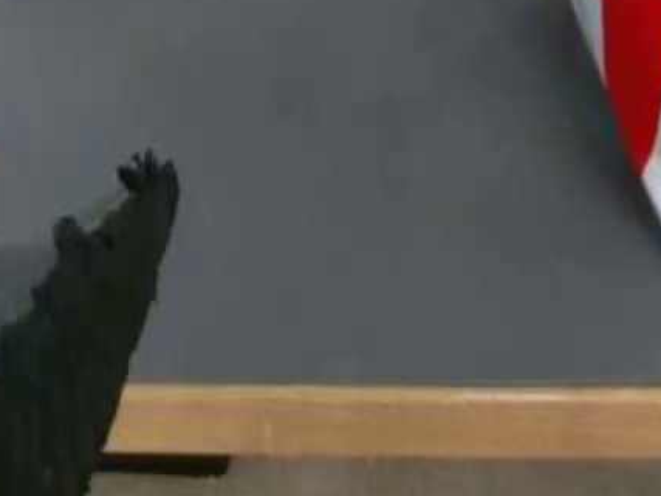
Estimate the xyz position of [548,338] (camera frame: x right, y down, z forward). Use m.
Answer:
(0.090, 0.028, 0.301)

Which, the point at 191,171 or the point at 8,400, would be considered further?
the point at 191,171

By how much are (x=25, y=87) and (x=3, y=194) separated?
0.324 feet

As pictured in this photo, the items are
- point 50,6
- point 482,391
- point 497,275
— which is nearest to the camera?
point 482,391

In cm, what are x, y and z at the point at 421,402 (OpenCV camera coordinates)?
(3.6, 4.5, 29.2)

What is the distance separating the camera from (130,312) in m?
0.11

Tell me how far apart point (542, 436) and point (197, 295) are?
155mm

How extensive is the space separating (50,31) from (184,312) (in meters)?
0.28

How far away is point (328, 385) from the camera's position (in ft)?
0.98

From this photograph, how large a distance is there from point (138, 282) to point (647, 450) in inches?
9.27

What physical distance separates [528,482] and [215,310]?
101.0cm

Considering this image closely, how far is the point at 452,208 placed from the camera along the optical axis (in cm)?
36.2

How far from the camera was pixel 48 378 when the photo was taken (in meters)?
0.09

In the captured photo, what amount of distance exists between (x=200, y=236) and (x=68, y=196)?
7.9 centimetres

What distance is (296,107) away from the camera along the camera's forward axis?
44.3cm

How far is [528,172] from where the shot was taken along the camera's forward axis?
14.75 inches

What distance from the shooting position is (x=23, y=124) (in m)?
0.46

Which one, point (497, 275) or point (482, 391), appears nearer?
point (482, 391)

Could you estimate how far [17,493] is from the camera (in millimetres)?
87

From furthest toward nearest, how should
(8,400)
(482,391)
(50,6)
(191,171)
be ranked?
(50,6) > (191,171) > (482,391) > (8,400)

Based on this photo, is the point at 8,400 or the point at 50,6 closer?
the point at 8,400

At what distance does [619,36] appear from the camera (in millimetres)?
307

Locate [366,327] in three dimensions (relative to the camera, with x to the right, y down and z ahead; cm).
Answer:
(1.6, 2.5, 31.7)
